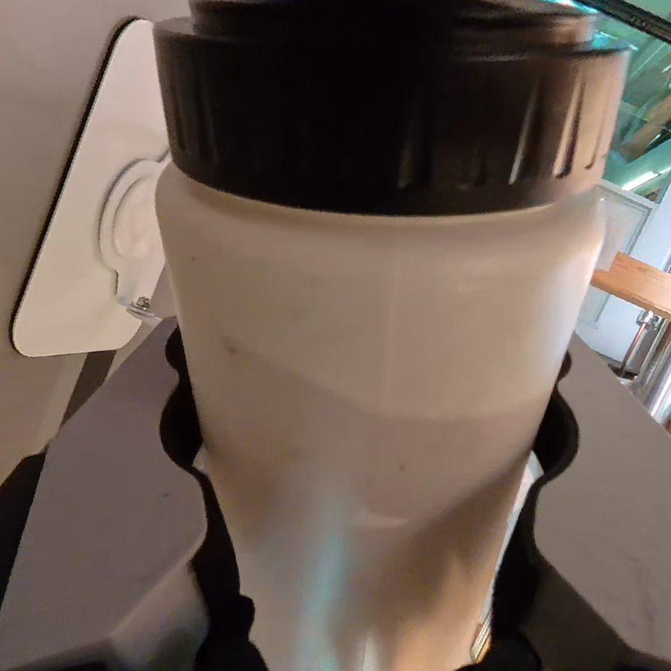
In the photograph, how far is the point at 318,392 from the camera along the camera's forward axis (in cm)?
7.3

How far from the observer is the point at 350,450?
0.08 metres

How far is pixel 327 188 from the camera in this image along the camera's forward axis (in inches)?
2.53

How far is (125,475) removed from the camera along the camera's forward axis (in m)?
0.08

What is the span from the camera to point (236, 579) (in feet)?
0.26

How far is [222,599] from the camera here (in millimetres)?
75

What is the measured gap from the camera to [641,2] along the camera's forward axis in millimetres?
4858
